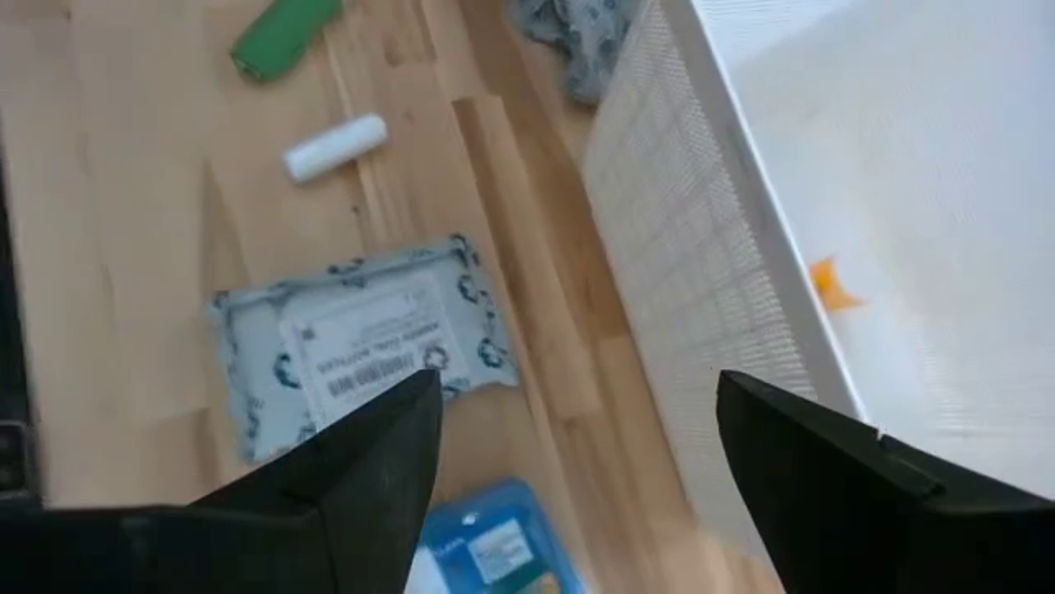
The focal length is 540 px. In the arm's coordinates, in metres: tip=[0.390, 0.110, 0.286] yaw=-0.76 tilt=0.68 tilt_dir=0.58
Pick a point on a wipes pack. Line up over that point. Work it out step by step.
Wipes pack: at (365, 345)
Spot straight below the gripper: (479, 440)
Error right in the picture ~ -0.079 m
Error up in the picture ~ 0.056 m
Picture right, in the arm's axes = (cos(yaw), sin(yaw)) = (cos(-0.76), sin(-0.76)) = (0.725, -0.689)
Picture up, in the arm's axes = (-sin(yaw), cos(yaw)) = (0.689, 0.725)
Move = error right * picture right + error up * picture up = -0.079 * (0.725, -0.689) + 0.056 * (0.689, 0.725) = (-0.019, 0.095) m
New position = tip + move = (0.390, 0.110) + (-0.019, 0.095) = (0.371, 0.205) m
Distance to move = sqrt((-0.019)**2 + 0.095**2) = 0.097 m
Lined up already (within 0.02 m)? 0.097 >= 0.02, so no
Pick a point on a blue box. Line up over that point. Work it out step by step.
Blue box: at (493, 545)
Spot straight below the gripper: (479, 440)
Error right in the picture ~ 0.008 m
Error up in the picture ~ -0.065 m
Picture right, in the arm's axes = (cos(yaw), sin(yaw)) = (cos(-0.76), sin(-0.76)) = (0.725, -0.689)
Picture up, in the arm's axes = (-sin(yaw), cos(yaw)) = (0.689, 0.725)
Move = error right * picture right + error up * picture up = 0.008 * (0.725, -0.689) + (-0.065) * (0.689, 0.725) = (-0.039, -0.053) m
New position = tip + move = (0.390, 0.110) + (-0.039, -0.053) = (0.351, 0.057) m
Distance to move = sqrt((-0.039)**2 + (-0.053)**2) = 0.066 m
Lined up already (within 0.02 m)? 0.066 >= 0.02, so no
